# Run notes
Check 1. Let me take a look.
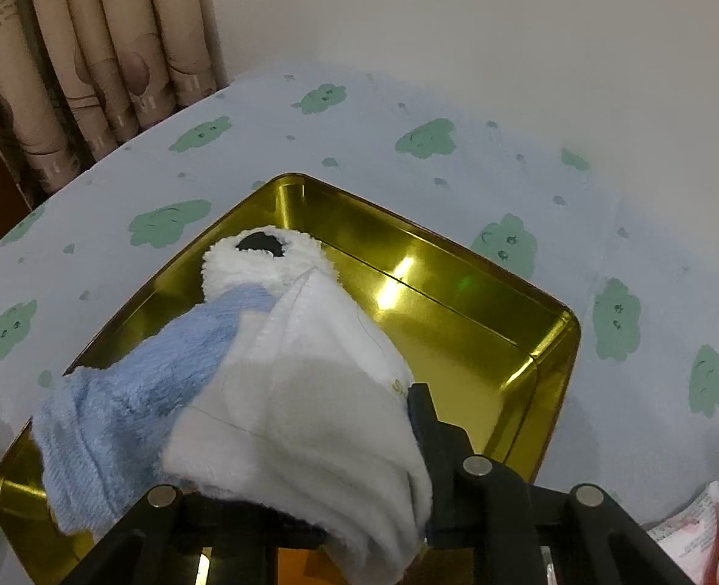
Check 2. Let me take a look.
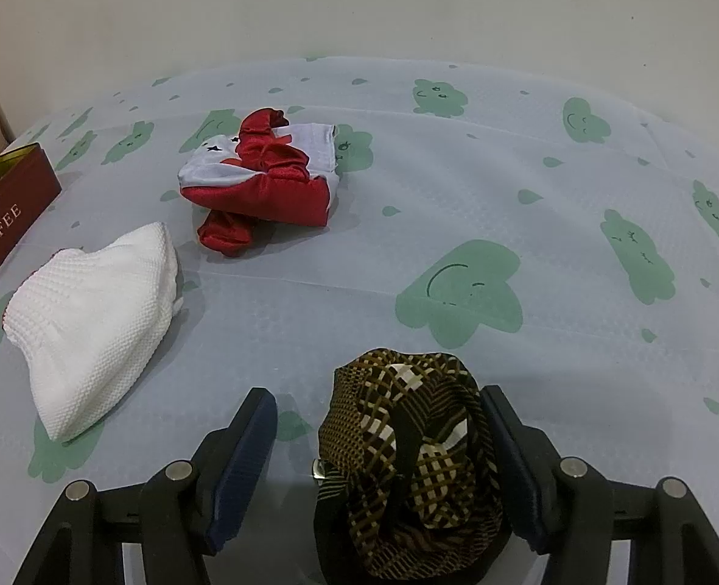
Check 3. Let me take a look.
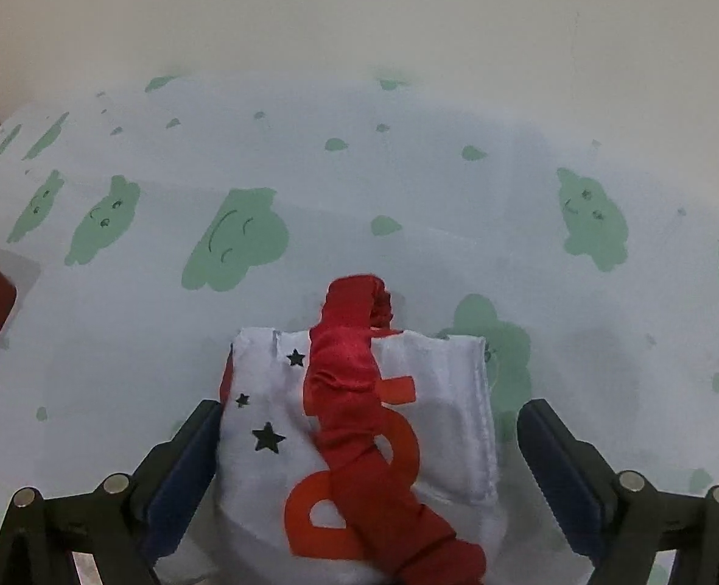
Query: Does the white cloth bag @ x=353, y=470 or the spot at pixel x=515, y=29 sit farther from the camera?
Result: Between the white cloth bag @ x=353, y=470 and the spot at pixel x=515, y=29, the one lying at greater depth is the spot at pixel x=515, y=29.
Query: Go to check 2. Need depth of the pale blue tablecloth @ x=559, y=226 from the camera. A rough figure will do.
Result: The distance between the camera and the pale blue tablecloth @ x=559, y=226 comes out to 0.17 metres.
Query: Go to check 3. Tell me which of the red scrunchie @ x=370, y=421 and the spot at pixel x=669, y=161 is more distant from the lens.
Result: Checking the red scrunchie @ x=370, y=421 against the spot at pixel x=669, y=161, the farther from the camera turns out to be the spot at pixel x=669, y=161.
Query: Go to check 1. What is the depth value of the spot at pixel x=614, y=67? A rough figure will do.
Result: The distance from the camera to the spot at pixel x=614, y=67 is 0.23 metres.
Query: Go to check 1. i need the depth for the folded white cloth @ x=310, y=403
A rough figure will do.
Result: Relative to the camera, the folded white cloth @ x=310, y=403 sits at a depth of 0.08 metres.
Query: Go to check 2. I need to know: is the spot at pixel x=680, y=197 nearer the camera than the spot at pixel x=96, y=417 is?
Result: No
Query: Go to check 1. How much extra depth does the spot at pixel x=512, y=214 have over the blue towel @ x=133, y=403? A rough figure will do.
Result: The spot at pixel x=512, y=214 is farther from the camera than the blue towel @ x=133, y=403 by 0.15 metres.
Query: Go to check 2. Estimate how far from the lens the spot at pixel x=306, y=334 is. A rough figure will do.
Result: The distance between the lens and the spot at pixel x=306, y=334 is 0.14 metres.
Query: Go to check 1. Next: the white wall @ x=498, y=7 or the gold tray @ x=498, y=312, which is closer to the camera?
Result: Of the white wall @ x=498, y=7 and the gold tray @ x=498, y=312, the lower depth value goes to the gold tray.
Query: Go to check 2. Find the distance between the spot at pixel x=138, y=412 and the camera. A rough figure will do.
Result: In camera coordinates, the spot at pixel x=138, y=412 has a depth of 0.12 metres.
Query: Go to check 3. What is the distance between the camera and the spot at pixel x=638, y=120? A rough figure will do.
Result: In camera coordinates, the spot at pixel x=638, y=120 has a depth of 0.19 metres.
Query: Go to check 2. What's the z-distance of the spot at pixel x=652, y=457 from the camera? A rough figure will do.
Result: The depth of the spot at pixel x=652, y=457 is 0.10 metres.
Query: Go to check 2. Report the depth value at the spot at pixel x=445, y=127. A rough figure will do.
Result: The spot at pixel x=445, y=127 appears at a camera distance of 0.24 metres.
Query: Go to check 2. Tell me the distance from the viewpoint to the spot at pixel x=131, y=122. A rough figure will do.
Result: Relative to the camera, the spot at pixel x=131, y=122 sits at a depth of 0.31 metres.
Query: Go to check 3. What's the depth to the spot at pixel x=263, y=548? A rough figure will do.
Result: The camera is separated from the spot at pixel x=263, y=548 by 0.08 metres.
